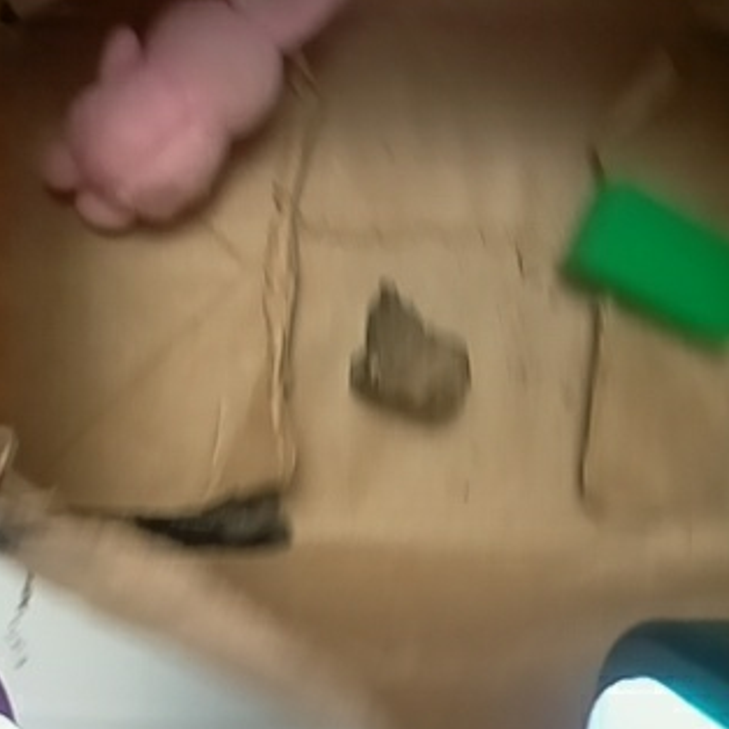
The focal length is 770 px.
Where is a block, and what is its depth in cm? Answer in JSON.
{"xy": [662, 263], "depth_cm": 25.9}
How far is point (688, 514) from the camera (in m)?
0.264
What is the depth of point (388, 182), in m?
0.270
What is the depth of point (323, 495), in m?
0.266
